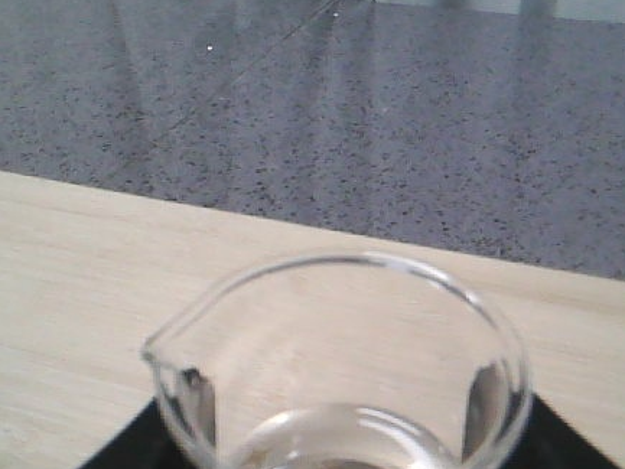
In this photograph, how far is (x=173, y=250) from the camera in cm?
22.2

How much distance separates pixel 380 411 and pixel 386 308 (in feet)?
0.063

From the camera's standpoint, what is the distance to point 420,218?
27.0cm

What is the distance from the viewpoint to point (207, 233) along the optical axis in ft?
0.754

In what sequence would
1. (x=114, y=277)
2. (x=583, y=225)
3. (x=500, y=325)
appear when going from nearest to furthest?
(x=500, y=325) < (x=114, y=277) < (x=583, y=225)

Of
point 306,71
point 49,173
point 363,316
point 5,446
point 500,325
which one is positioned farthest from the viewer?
point 306,71

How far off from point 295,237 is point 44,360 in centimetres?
8.1

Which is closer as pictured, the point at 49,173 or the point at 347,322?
the point at 347,322

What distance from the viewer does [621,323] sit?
0.613 ft

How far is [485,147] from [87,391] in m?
0.213

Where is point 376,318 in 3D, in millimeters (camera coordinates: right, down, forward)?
(10, 13, 113)

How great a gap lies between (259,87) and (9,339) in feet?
0.755

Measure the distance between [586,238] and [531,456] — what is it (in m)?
0.186

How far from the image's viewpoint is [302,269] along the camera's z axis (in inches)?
4.30

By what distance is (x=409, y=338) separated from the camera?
112 mm

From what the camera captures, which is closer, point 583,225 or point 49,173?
point 583,225

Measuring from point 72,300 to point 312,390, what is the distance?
0.354 feet

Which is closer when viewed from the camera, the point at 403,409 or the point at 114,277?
the point at 403,409

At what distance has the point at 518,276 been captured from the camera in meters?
0.205

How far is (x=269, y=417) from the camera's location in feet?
0.378

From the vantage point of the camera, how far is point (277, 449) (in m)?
0.117

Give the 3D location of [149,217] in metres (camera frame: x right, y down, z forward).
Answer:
(-0.054, -0.006, 0.238)

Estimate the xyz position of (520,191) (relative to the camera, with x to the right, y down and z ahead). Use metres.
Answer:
(0.085, -0.018, 0.287)
